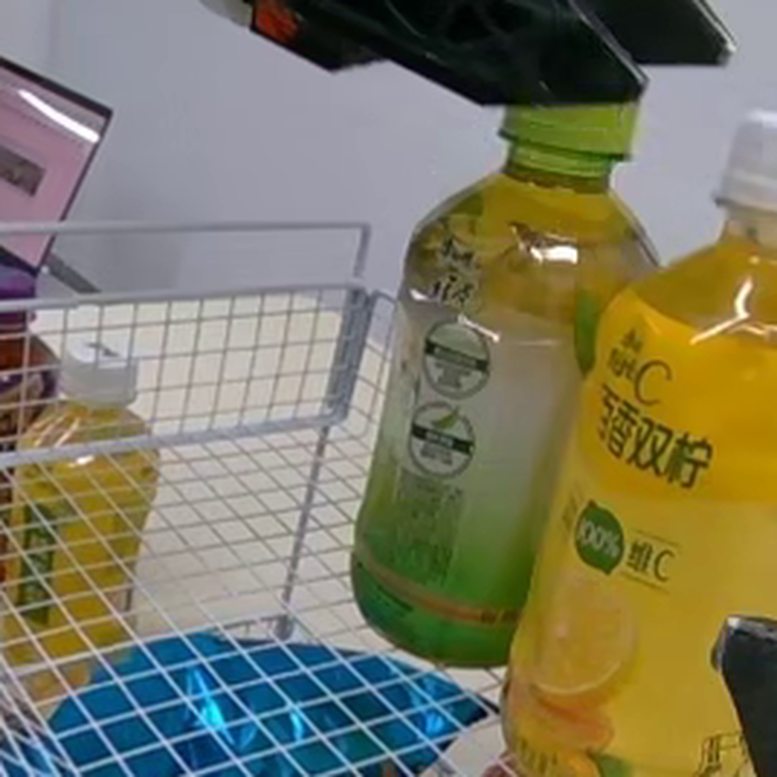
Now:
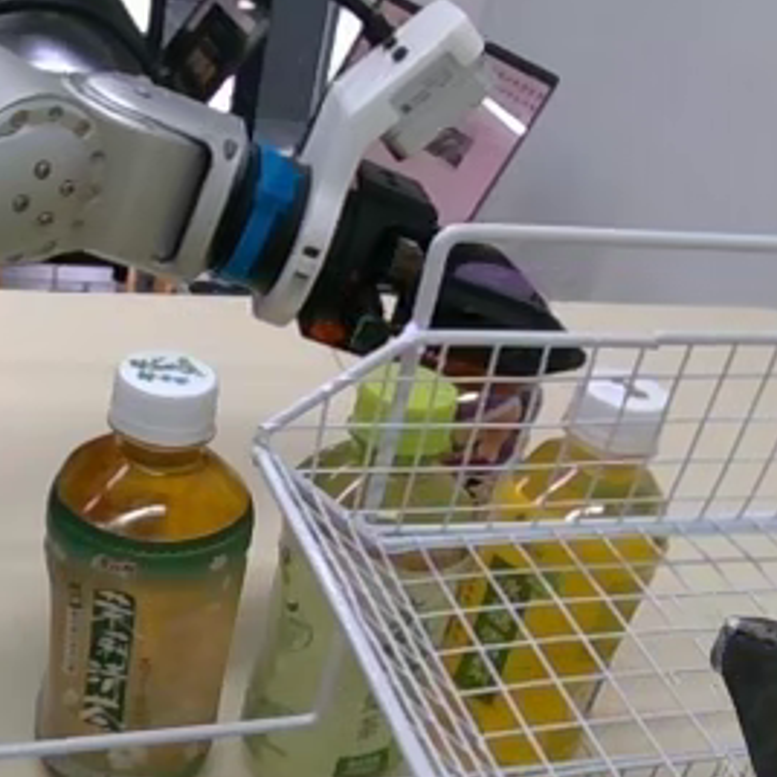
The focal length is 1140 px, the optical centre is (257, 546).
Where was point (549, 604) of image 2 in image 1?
[67, 527]
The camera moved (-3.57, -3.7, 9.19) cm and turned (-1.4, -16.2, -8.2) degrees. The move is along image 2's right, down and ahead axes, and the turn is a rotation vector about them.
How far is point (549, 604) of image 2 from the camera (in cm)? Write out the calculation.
In image 1: (67, 527)
Lens distortion: small
Without the rotation = (67, 527) rotated by (1.4, 16.2, 8.2) degrees = (397, 496)
Shift in x = 397 - 549 = -152 px
Pixels from centre = 397 - 257 = 140 px
Depth = (focal length × move right - pixels from centre × move ahead) / shift = (1140 × (-3.57) - 140 × 9.19) / (-152) = (-4069.8 - 1286.6) / (-152) = -5356.4 / (-152) = 35.2 cm
